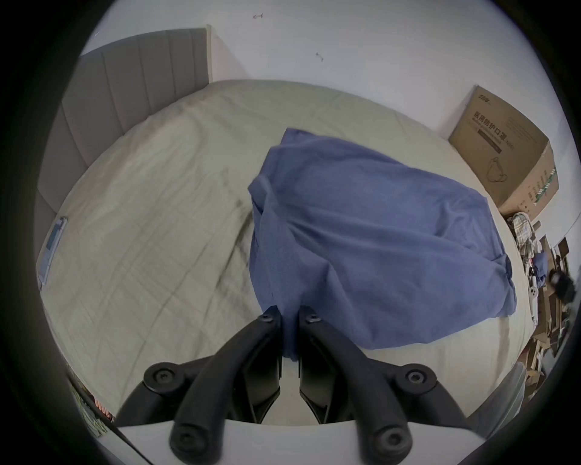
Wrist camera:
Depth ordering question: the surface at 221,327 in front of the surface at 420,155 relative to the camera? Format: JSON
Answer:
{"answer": true}
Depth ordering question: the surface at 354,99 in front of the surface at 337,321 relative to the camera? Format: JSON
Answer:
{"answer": false}
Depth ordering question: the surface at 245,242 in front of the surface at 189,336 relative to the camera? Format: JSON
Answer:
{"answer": false}
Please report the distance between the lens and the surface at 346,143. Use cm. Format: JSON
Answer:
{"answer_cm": 26.1}
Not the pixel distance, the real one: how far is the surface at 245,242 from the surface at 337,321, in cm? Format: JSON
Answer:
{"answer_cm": 11.5}
